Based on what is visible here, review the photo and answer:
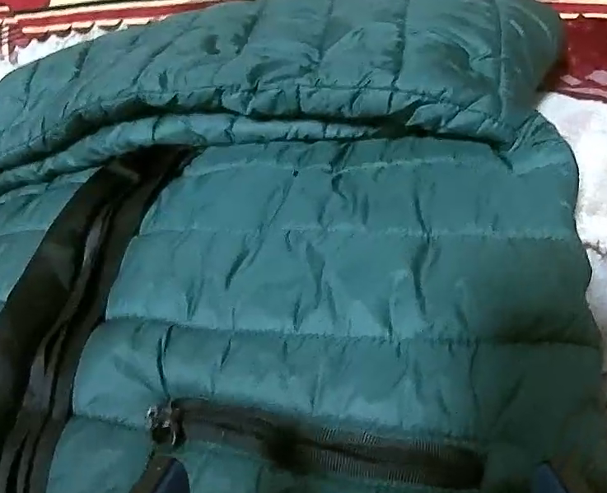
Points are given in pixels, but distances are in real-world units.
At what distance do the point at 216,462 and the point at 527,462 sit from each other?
0.099 meters

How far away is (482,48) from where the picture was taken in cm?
23.8

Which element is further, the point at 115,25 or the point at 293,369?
the point at 115,25

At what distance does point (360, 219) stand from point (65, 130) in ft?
0.652

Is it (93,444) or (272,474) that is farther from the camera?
(93,444)

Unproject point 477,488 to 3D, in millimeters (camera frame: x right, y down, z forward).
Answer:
(50, 69, 128)

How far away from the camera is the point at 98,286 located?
0.224 m

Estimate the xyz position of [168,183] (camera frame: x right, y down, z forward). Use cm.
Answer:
(-7.2, -3.5, 26.5)

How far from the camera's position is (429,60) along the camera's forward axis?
0.229 meters

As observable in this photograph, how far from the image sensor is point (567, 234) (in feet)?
0.587

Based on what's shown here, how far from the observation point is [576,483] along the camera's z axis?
0.083 metres

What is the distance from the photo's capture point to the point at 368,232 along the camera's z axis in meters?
0.200

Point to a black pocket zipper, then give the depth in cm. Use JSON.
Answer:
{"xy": [315, 448], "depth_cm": 15.0}

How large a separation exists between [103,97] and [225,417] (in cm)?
20.0

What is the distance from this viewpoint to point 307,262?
0.646 feet

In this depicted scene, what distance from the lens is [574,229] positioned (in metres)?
0.183

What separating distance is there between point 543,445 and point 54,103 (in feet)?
1.065

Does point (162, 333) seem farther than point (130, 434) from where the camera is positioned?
Yes
